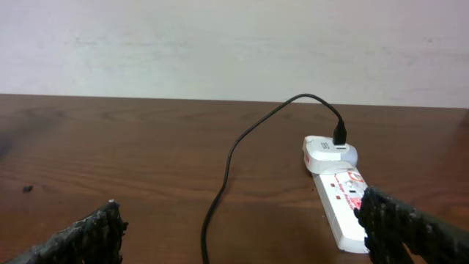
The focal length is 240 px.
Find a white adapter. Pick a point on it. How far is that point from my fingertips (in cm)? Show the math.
Where the fingertips would meet: at (231, 218), depth ≈ 9.5 cm
White adapter: at (331, 160), depth ≈ 32.2 cm
Forward = object depth − fingertip depth = 32.2 − 9.5 = 22.7 cm
Right of the fingertips ≈ 13.5 cm
Down from the fingertips ≈ 0.5 cm
Distance = √(forward² + right² + down²) = √(22.7² + 13.5² + 0.5²) = 26.4 cm
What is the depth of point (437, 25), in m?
0.503
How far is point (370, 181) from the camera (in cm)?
35.6
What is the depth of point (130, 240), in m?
0.272
